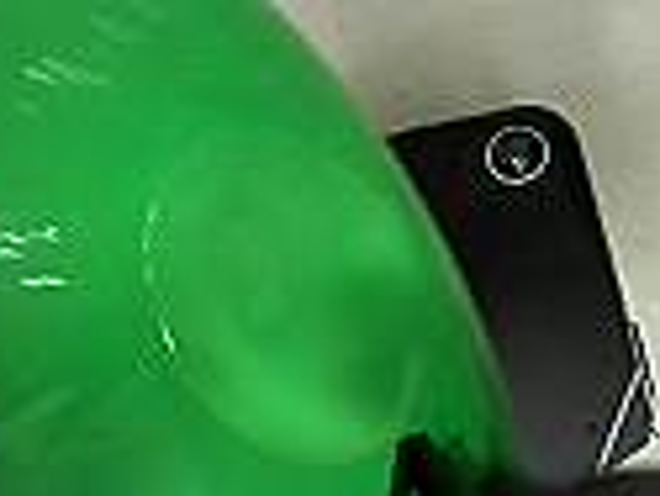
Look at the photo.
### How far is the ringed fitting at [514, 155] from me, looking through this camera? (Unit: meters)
0.41 metres

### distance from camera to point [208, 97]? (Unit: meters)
0.16 metres

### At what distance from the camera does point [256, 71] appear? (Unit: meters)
0.14 metres

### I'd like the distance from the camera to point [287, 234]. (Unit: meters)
0.17 metres

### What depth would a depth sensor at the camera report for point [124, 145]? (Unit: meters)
0.18 metres

